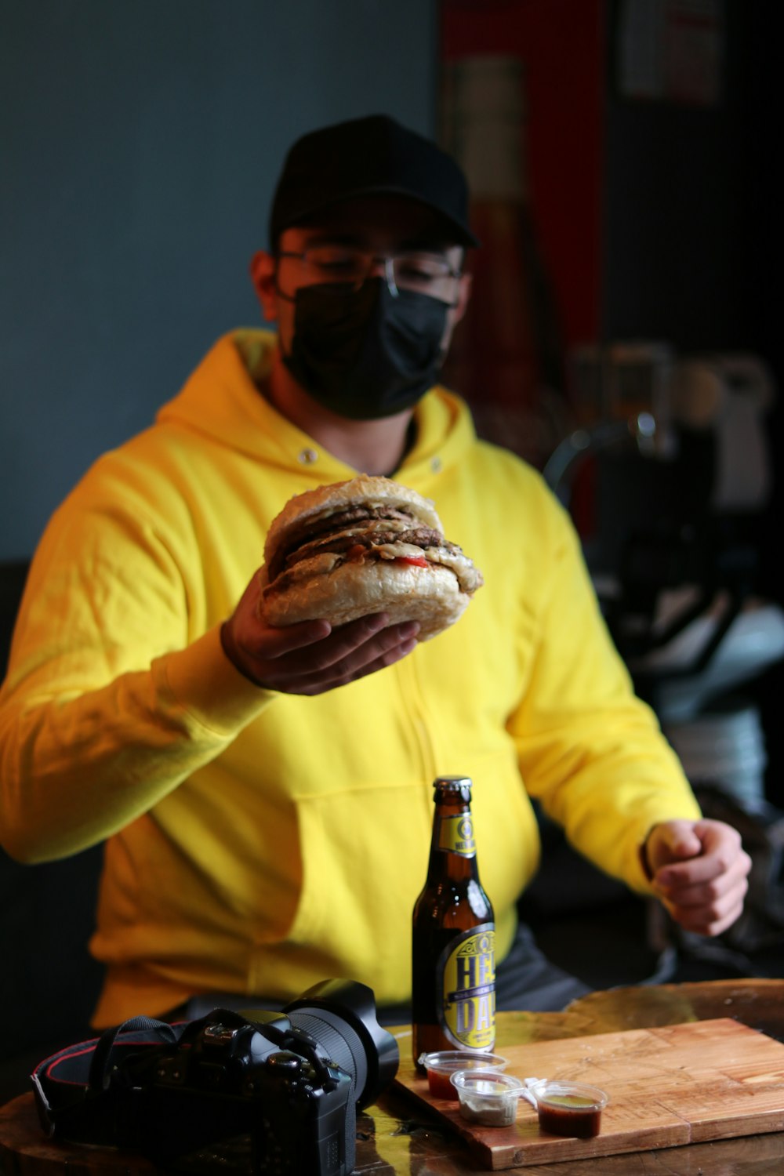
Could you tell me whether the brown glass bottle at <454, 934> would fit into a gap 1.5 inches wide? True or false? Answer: false
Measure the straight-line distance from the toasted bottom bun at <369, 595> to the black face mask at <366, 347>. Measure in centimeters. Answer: ~43 centimeters
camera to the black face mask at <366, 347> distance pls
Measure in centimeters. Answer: ~185 centimeters
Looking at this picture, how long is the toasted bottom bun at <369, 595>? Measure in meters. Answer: ~0.15 meters
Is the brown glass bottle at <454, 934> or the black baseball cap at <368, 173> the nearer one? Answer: the brown glass bottle
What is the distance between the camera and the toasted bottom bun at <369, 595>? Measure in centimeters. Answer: ~149 centimeters
